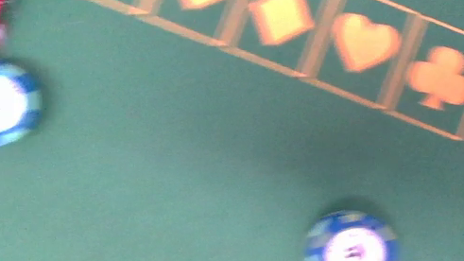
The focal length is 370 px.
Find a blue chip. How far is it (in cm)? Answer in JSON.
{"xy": [352, 247], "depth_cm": 18.0}
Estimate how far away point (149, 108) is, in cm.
19.2
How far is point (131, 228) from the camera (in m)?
0.19
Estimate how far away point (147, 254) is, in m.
0.19
